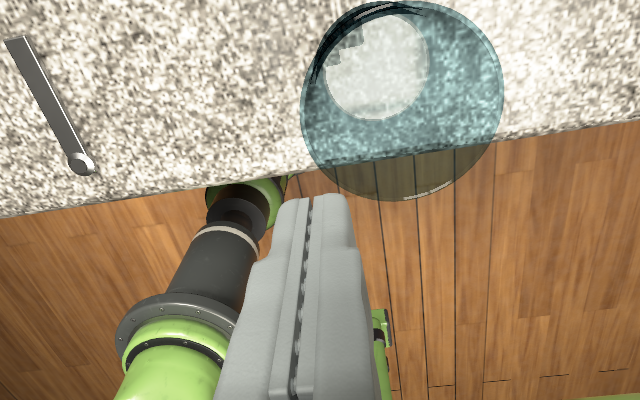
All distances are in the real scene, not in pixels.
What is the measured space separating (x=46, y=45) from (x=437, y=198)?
1300 mm

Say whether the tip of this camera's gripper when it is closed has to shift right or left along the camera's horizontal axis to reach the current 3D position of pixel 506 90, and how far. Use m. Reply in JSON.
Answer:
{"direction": "right", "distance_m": 0.154}

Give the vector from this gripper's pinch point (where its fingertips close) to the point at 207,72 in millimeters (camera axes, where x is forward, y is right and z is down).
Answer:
(165, -92, -104)

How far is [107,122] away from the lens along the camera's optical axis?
0.334m

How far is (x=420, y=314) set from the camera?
1.720 meters

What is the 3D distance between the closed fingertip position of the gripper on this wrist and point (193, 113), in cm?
22.5

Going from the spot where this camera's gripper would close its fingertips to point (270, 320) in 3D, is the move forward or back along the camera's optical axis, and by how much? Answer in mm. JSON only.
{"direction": "back", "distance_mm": 69}

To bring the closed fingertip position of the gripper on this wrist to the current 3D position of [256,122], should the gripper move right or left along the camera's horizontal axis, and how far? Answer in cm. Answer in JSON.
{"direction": "left", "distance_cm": 5.5}

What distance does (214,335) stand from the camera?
42.2cm

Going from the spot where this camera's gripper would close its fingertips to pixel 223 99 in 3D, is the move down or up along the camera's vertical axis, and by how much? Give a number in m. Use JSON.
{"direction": "up", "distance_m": 0.084}

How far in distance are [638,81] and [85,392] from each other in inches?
102.04

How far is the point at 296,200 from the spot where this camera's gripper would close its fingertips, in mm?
25

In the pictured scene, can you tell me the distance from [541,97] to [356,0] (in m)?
0.173

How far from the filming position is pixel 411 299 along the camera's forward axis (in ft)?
5.495

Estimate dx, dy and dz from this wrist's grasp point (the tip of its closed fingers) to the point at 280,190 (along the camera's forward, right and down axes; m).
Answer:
(0.611, -0.079, -0.018)

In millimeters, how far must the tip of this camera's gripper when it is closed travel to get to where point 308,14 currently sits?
199

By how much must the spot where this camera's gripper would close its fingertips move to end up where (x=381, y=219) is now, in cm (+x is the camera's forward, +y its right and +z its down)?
(132.3, 23.8, 7.6)

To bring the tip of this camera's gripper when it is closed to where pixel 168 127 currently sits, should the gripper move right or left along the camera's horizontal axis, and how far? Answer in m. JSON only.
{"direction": "left", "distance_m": 0.134}

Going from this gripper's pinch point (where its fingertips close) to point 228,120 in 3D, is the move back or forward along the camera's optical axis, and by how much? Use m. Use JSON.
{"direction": "forward", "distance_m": 0.185}

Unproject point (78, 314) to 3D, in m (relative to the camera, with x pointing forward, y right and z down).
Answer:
(1.761, -1.121, 0.531)
